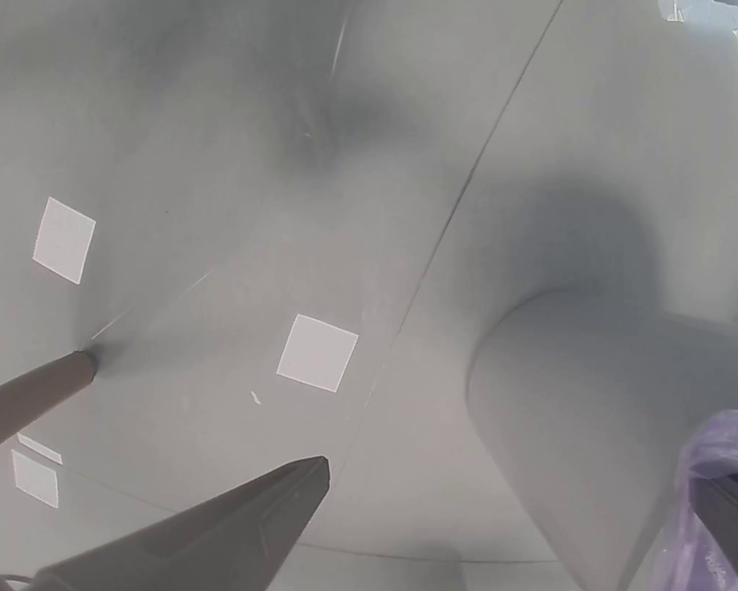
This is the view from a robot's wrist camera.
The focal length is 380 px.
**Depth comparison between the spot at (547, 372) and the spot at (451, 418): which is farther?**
The spot at (451, 418).

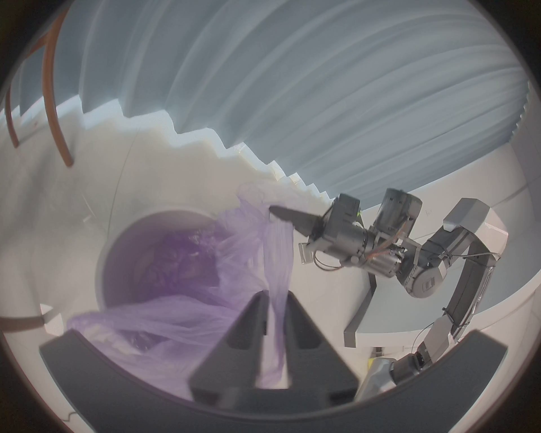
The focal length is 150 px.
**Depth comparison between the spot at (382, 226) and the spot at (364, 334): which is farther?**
The spot at (364, 334).

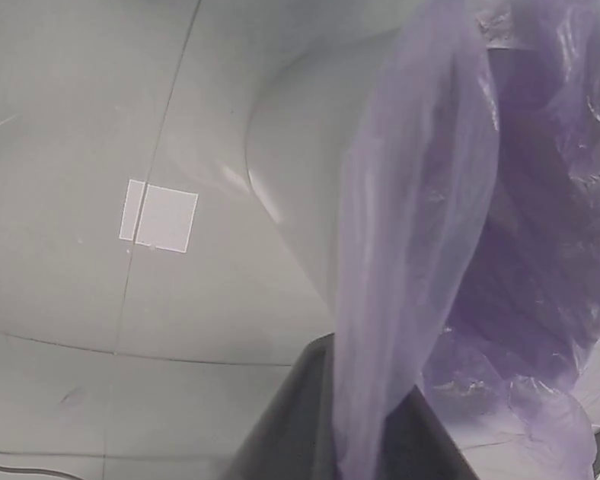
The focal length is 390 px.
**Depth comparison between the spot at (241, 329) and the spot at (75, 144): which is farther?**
The spot at (241, 329).

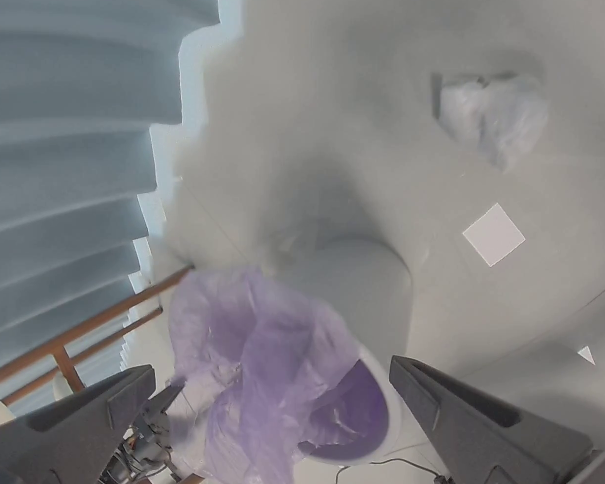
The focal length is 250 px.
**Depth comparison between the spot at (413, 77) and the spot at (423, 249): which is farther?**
The spot at (423, 249).

